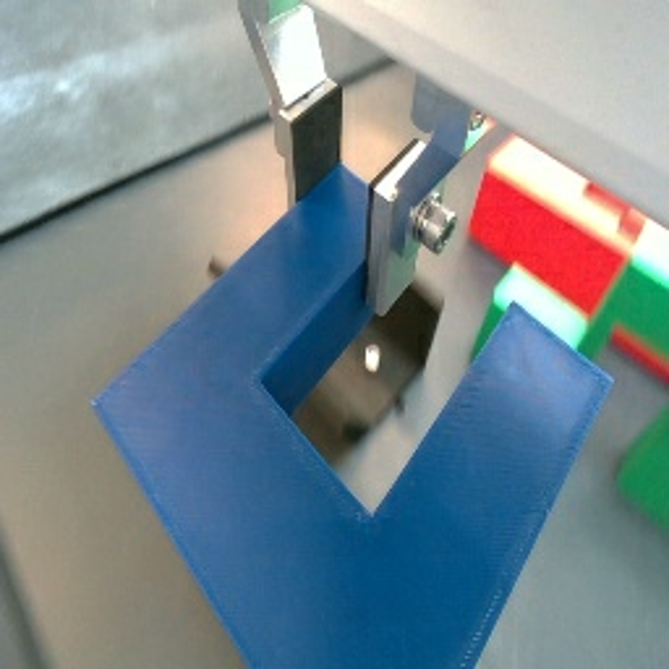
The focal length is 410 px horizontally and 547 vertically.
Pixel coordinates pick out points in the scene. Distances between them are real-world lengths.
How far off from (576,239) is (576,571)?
0.560ft

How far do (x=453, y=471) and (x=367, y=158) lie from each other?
0.344m

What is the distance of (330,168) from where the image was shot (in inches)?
5.98

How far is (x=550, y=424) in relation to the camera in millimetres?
110

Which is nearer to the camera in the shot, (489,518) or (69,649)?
(489,518)

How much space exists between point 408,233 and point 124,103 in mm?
327

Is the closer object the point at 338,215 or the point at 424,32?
the point at 424,32

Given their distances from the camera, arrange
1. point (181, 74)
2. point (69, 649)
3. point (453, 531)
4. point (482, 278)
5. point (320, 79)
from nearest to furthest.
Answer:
point (453, 531), point (320, 79), point (69, 649), point (482, 278), point (181, 74)

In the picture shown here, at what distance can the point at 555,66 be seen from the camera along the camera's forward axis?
0.059 metres

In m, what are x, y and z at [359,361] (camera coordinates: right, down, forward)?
(0.021, 0.014, 0.265)

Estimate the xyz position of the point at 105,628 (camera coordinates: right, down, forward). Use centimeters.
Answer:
(-10.0, 10.0, 18.3)

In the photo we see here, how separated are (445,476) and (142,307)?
24.4cm

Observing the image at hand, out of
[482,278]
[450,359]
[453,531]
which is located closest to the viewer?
[453,531]

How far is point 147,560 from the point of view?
0.654 ft

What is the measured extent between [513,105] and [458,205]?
0.334m

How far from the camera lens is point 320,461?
0.352ft

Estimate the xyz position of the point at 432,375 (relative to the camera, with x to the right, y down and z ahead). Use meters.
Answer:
(0.071, 0.021, 0.273)

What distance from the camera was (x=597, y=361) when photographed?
0.292 meters

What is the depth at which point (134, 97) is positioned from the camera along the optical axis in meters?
0.355

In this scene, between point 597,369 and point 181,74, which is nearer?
point 597,369

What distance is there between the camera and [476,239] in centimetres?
34.8

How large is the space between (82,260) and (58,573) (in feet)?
0.583

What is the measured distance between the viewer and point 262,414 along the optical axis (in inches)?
4.48
